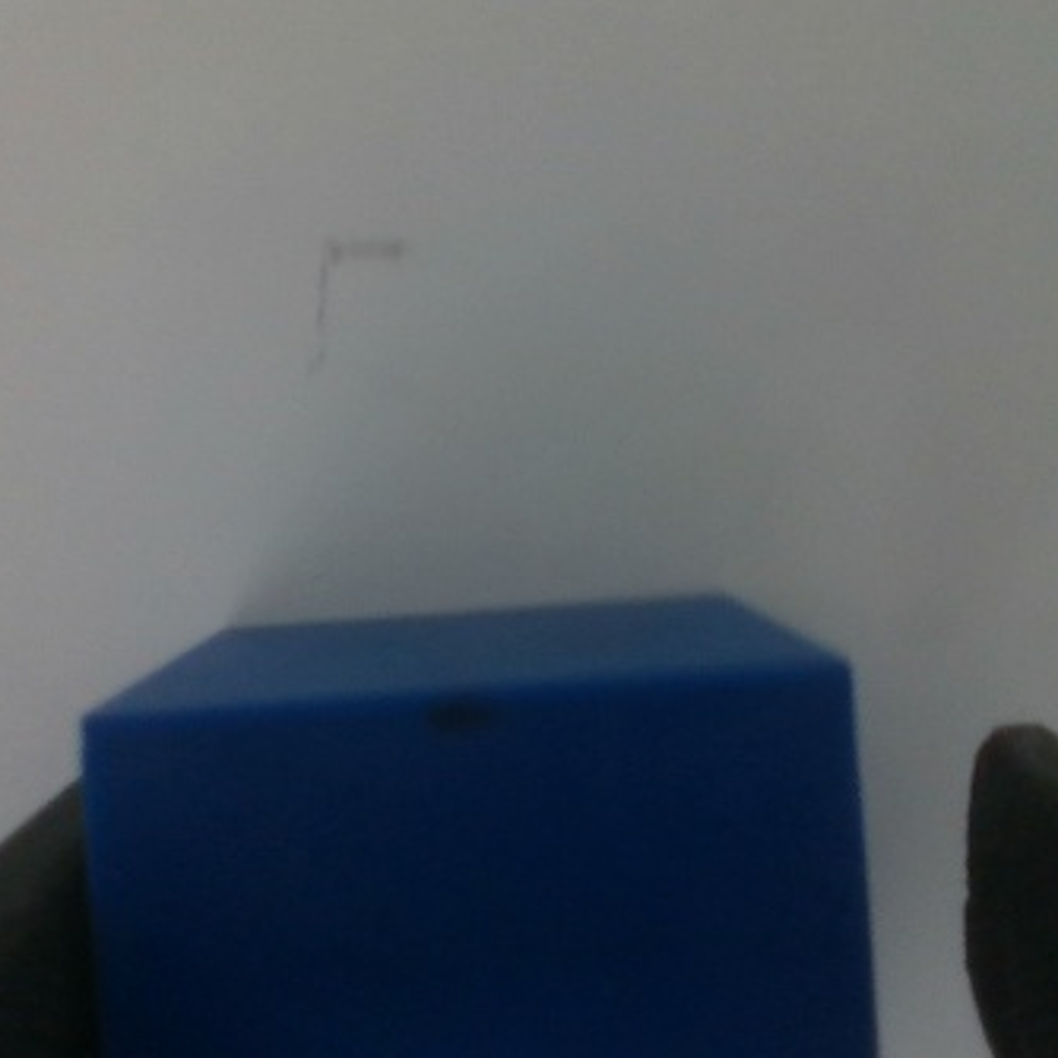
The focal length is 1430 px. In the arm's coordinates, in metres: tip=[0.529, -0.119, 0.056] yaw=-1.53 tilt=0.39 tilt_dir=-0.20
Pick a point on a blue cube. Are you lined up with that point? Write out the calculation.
Blue cube: pixel (483, 841)
Spot straight below the gripper: (588, 862)
Error right in the picture ~ -0.010 m
Error up in the picture ~ 0.007 m
Picture right, in the arm's axes = (cos(yaw), sin(yaw)) = (cos(-1.53), sin(-1.53)) = (0.041, -0.999)
Picture up, in the arm's axes = (-sin(yaw), cos(yaw)) = (0.999, 0.041)
Move = error right * picture right + error up * picture up = -0.010 * (0.041, -0.999) + 0.007 * (0.999, 0.041) = (0.007, 0.010) m
New position = tip + move = (0.529, -0.119) + (0.007, 0.010) = (0.536, -0.109) m
Distance to move = sqrt(0.007**2 + 0.010**2) = 0.012 m
Lined up (within 0.02 m)? 0.012 < 0.02, so yes
